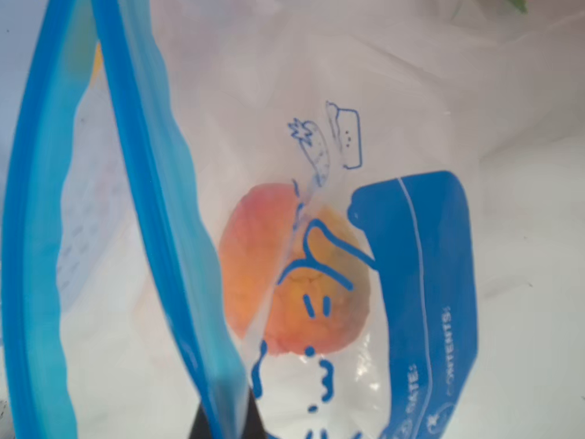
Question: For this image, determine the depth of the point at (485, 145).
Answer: About 20 centimeters from the camera.

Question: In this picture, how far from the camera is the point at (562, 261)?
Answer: 19 centimeters.

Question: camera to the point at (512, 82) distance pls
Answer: About 19 centimeters from the camera.

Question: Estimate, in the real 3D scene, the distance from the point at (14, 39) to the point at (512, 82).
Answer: I'd say 34 centimeters.

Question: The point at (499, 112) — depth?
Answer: Approximately 20 centimeters.

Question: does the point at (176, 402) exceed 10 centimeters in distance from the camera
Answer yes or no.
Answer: yes

